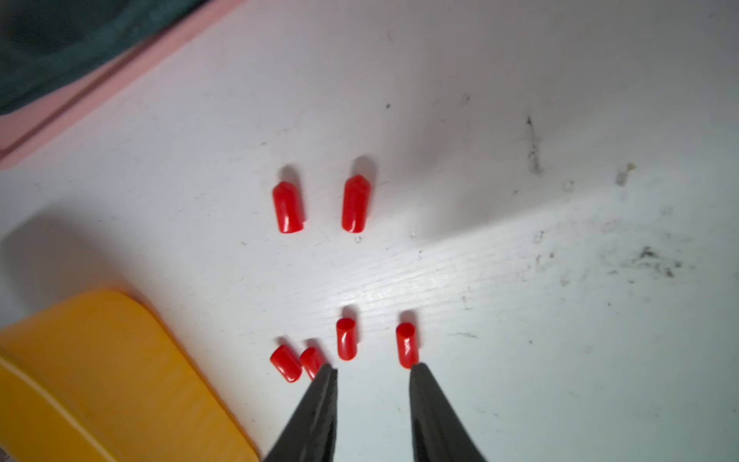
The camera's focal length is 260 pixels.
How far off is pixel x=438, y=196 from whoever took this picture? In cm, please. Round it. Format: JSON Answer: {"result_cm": 11}
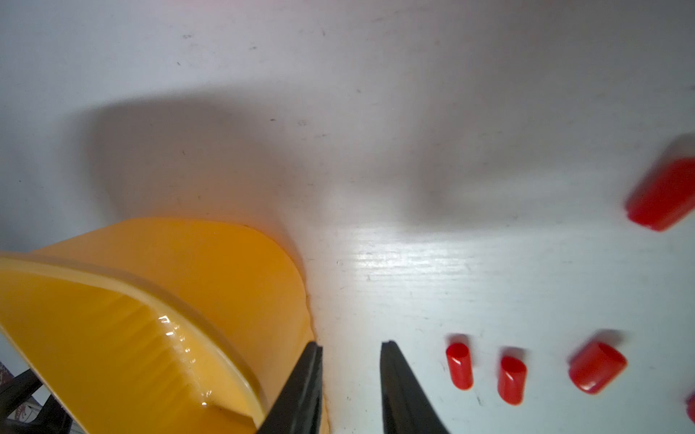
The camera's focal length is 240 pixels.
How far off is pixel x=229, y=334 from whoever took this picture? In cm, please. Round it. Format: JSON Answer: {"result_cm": 9}
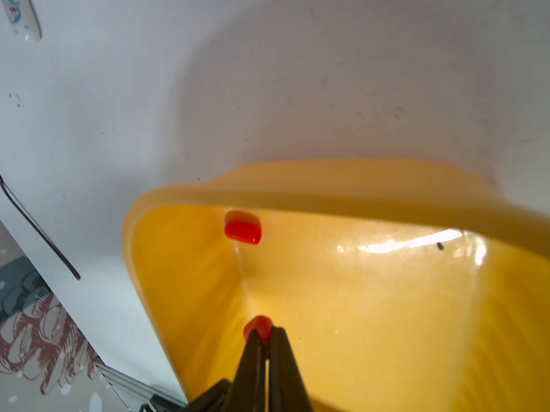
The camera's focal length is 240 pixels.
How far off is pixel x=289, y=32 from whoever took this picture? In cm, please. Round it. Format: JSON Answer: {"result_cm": 10}
